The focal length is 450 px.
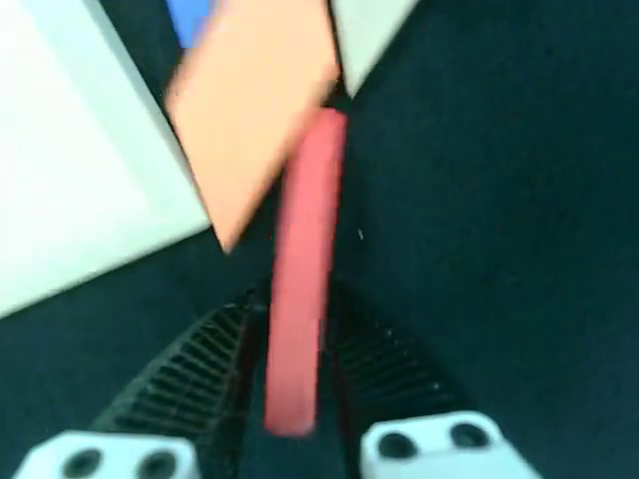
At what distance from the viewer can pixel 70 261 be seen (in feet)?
0.376

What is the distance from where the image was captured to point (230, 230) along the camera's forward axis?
4.23 inches

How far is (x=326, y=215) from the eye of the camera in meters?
0.105

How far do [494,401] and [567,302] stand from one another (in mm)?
41

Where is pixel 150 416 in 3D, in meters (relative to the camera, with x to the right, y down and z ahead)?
(-0.029, 0.033, 0.082)

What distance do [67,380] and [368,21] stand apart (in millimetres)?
124

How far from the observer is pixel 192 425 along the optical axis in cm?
8.1

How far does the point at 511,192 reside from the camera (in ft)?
0.393

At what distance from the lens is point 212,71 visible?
0.305 ft

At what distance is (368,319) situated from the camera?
0.110m

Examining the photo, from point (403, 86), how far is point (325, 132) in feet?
0.072

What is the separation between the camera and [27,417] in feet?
0.442

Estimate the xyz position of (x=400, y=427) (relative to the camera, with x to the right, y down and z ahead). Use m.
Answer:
(0.015, 0.033, 0.078)

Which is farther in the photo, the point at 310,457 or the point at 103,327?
the point at 310,457

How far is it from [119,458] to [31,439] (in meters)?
0.091

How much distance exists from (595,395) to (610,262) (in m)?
0.052

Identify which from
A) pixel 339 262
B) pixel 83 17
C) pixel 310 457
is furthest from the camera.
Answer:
pixel 310 457

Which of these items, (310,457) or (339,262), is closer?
(339,262)

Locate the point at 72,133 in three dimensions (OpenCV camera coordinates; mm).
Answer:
(-55, -23, 103)

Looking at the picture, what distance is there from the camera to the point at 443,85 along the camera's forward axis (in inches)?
4.22

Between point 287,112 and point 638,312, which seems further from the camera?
point 638,312

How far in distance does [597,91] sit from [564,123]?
10 mm

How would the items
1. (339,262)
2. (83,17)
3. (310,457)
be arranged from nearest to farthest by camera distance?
1. (83,17)
2. (339,262)
3. (310,457)
